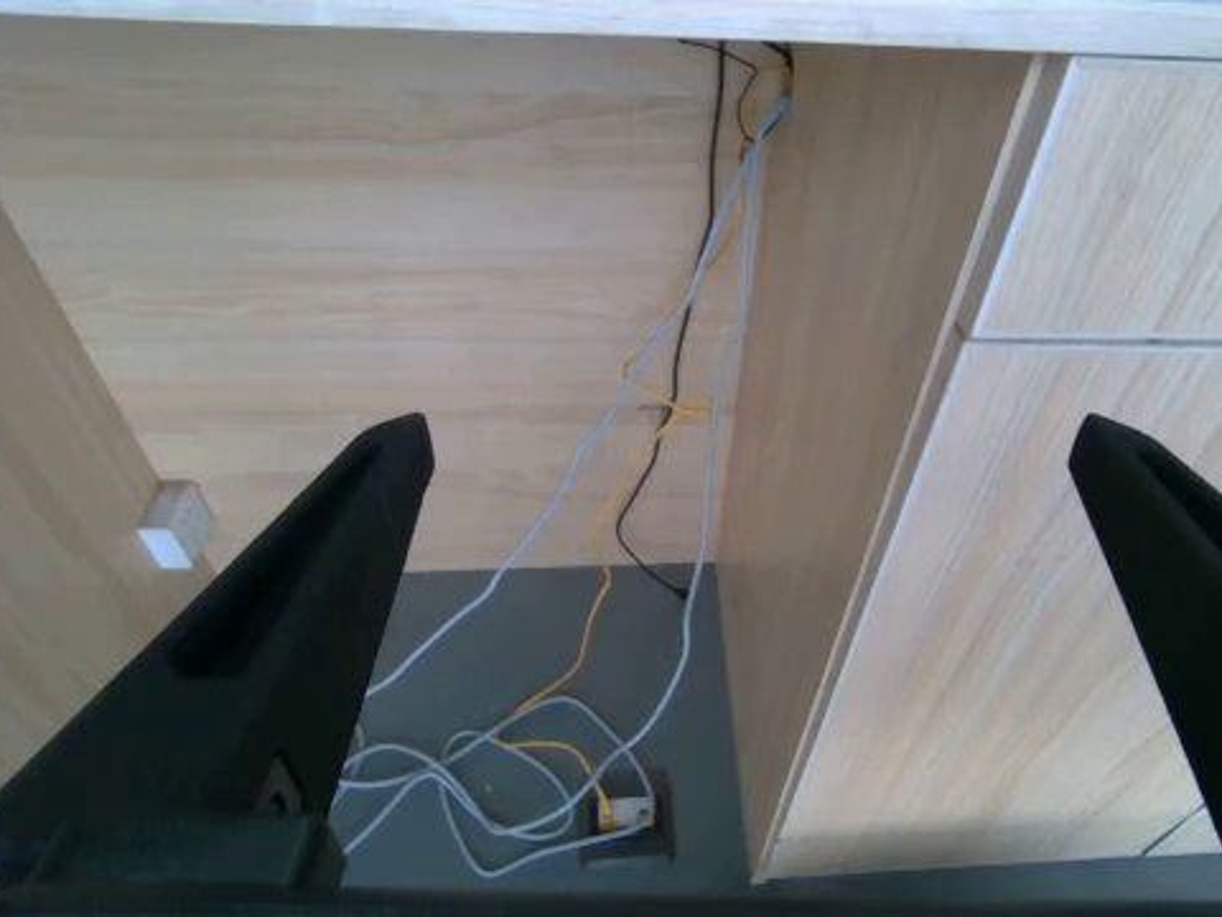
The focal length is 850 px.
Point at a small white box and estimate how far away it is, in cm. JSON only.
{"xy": [174, 531], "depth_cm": 102.9}
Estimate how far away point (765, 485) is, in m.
0.860
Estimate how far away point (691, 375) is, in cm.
102.2
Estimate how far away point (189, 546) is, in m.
1.060
